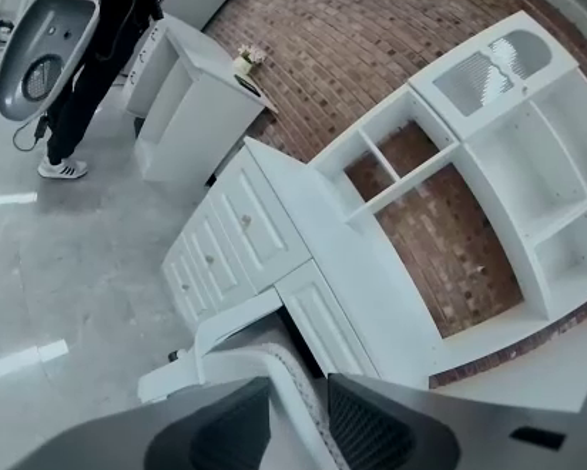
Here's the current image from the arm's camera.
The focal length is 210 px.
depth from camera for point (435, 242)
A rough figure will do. Roughly 90 cm
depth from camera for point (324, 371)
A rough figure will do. Roughly 49 cm
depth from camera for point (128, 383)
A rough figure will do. Roughly 54 cm
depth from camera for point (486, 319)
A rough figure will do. Roughly 76 cm
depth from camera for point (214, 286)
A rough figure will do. Roughly 71 cm
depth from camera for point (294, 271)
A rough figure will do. Roughly 53 cm
